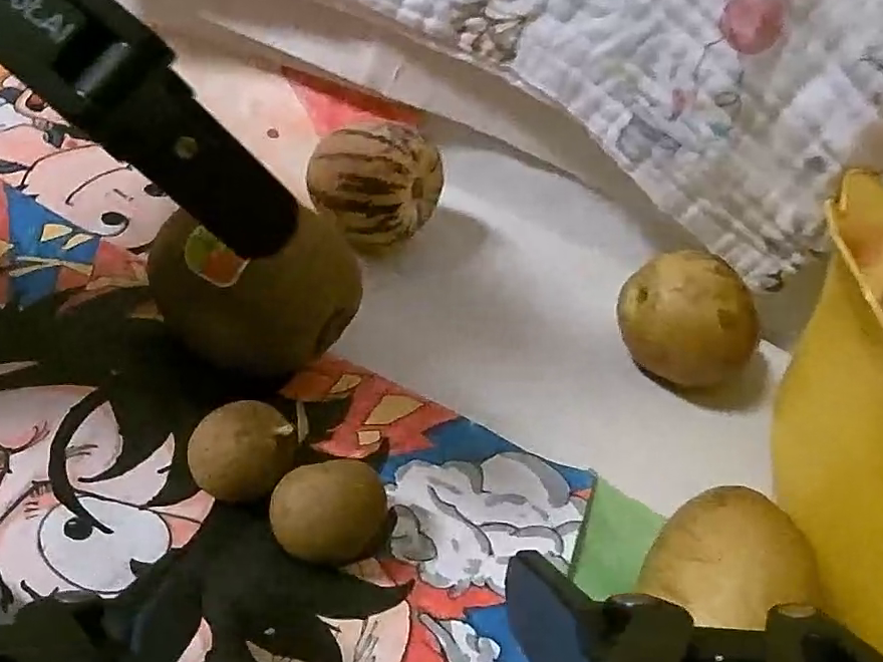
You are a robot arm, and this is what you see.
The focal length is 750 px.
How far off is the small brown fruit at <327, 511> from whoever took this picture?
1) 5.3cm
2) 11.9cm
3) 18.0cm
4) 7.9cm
3
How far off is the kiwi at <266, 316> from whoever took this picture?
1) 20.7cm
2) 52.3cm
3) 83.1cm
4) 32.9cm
1
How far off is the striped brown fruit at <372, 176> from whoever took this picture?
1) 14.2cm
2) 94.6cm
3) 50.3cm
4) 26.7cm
4
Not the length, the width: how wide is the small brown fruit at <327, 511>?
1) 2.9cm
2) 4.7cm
1
